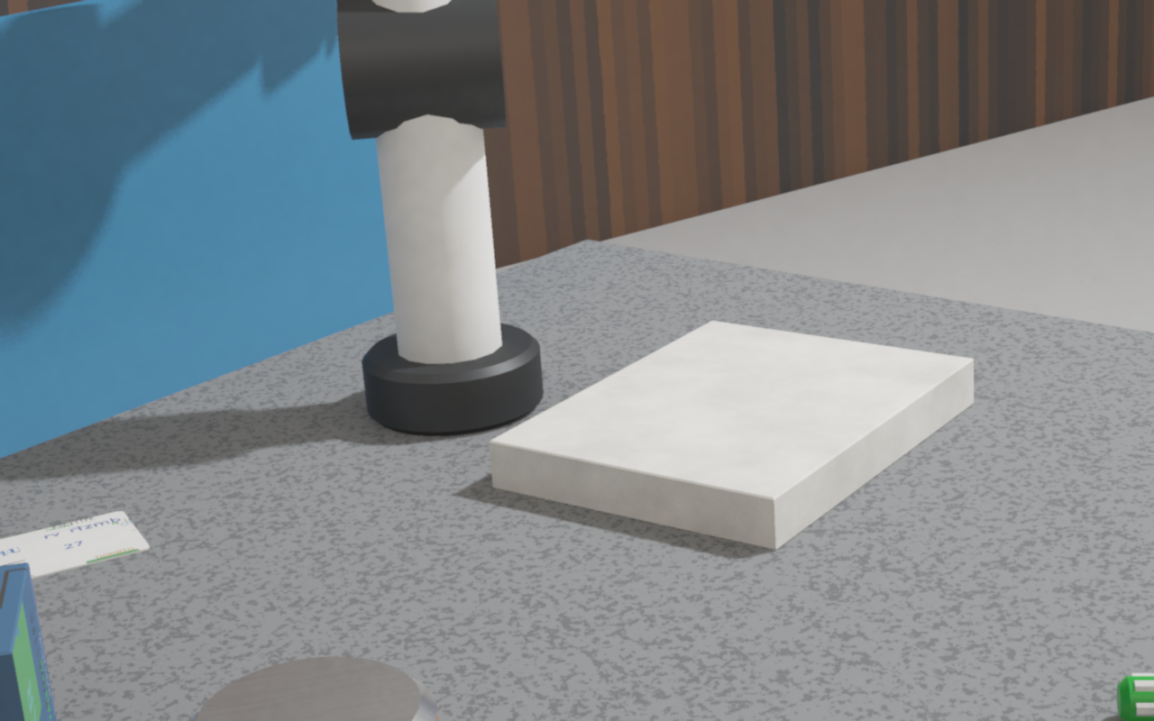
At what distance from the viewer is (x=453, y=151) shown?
993 millimetres

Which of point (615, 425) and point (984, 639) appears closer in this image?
point (984, 639)

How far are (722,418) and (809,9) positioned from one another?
3.417m

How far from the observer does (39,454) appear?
1.040 m

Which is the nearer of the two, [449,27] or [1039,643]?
[1039,643]

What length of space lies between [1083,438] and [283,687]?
0.555 m

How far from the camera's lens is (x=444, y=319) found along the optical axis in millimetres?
1019

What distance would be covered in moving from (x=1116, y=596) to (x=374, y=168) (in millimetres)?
709

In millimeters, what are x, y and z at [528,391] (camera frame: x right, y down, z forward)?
(-26, 17, 1036)

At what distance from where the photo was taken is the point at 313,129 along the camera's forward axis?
4.295 feet

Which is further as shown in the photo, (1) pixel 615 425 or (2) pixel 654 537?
(1) pixel 615 425

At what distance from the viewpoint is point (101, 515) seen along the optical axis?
950 mm

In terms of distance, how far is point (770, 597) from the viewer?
816 mm

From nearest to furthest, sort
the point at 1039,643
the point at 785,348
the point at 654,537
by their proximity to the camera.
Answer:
the point at 1039,643, the point at 654,537, the point at 785,348

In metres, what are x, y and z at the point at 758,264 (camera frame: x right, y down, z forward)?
(0.357, -0.189, 3.807)

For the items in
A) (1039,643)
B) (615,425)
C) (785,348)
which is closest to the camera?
(1039,643)

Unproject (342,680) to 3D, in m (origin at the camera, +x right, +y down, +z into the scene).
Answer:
(-0.062, 0.085, 0.513)

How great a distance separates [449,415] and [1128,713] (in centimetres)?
43.0

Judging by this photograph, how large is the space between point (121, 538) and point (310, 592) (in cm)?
12.3

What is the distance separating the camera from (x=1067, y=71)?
4.780 m

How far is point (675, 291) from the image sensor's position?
1.240 m

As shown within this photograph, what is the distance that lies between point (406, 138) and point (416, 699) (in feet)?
1.741

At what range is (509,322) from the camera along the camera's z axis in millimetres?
1203
